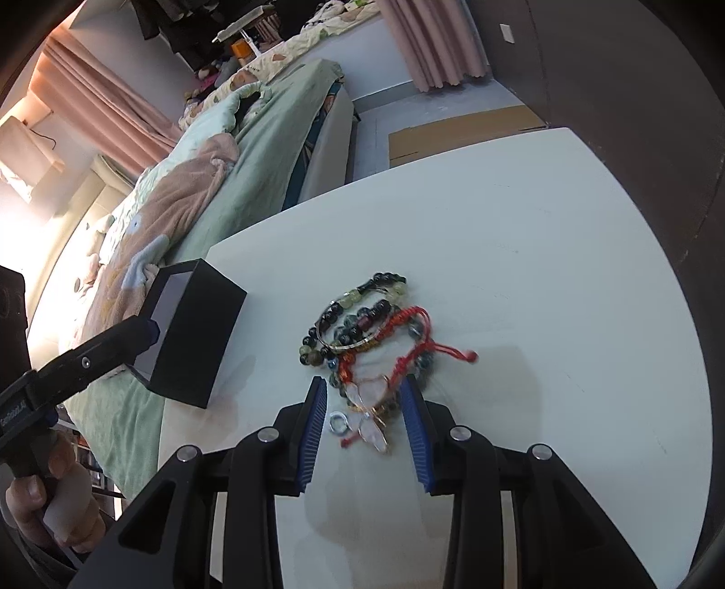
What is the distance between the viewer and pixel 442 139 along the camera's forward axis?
37.39 inches

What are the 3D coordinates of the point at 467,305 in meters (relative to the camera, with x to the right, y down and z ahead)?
(0.059, -0.003, 0.149)

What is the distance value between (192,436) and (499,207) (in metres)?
0.312

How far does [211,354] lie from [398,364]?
0.163 metres

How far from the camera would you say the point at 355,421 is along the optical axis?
0.149 m

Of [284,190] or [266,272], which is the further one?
[284,190]

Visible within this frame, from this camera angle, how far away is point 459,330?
14.6 cm

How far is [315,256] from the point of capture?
22.7cm

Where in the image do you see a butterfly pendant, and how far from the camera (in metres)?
(369, 408), 0.139 metres

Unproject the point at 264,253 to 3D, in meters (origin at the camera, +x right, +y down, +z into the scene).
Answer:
(-0.098, -0.056, 0.264)

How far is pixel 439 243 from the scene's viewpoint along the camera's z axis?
0.578 ft

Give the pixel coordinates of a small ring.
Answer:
(337,423)

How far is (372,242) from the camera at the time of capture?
204 millimetres

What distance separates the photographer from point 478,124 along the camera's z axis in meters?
0.906

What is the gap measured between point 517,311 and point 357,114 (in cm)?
166.1

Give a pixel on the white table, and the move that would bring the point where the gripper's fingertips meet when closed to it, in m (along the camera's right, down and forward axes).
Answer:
[543, 253], offset (0.106, -0.070, 0.009)

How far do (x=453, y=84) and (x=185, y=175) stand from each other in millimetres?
1386

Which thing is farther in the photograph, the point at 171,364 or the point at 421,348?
the point at 171,364

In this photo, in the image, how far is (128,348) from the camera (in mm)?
100

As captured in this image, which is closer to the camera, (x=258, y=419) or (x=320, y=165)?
(x=258, y=419)
